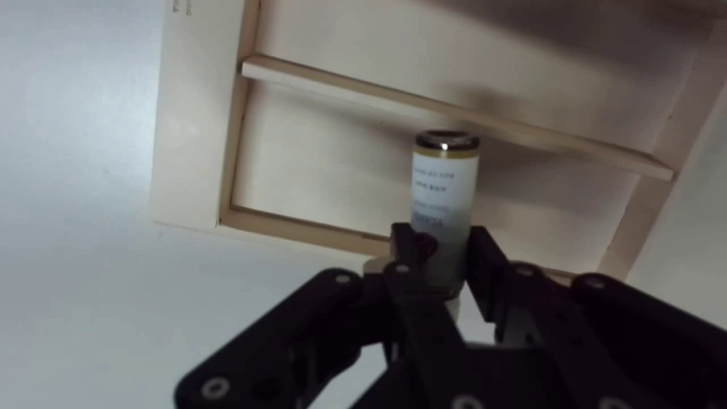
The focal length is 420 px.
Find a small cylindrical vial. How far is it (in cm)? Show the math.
Position in the image: (443, 181)
Edges: (412, 209), (471, 215)
Apparent size = √((471 − 412)² + (215 − 209)²) = 59 px
True size ≈ 2.3 cm
Distance from the camera = focal length × true size ÷ apparent size = 420 × 2.3 ÷ 59 = 16.4 cm
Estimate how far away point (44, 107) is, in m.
0.225
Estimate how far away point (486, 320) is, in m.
0.144
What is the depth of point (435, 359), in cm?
8.2
